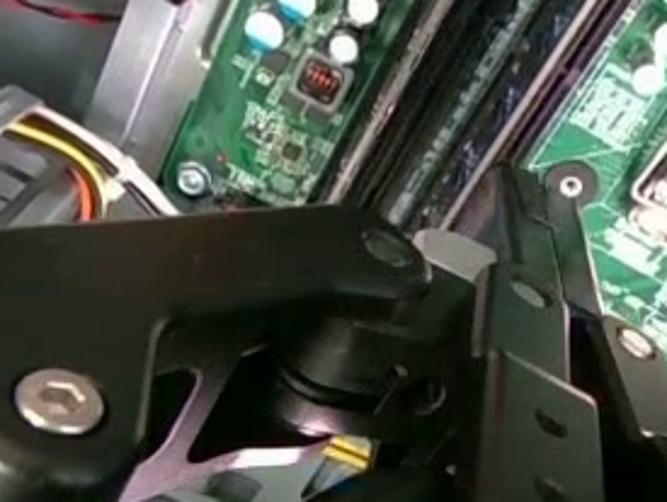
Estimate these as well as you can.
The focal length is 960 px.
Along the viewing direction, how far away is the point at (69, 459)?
72 mm

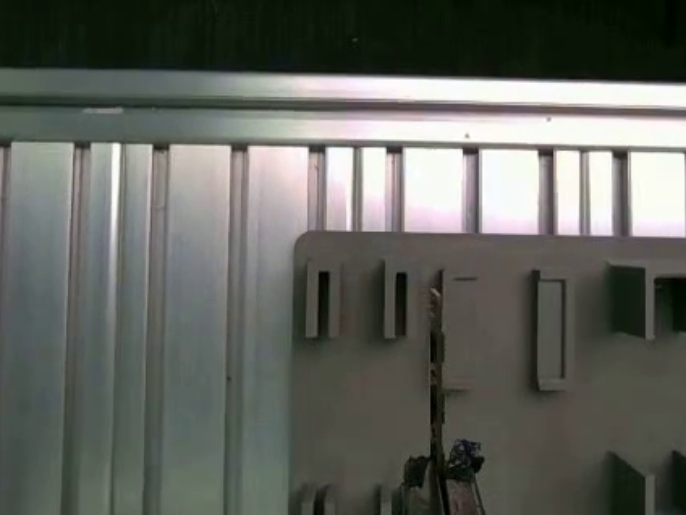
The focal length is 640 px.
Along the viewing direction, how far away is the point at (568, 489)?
318 mm

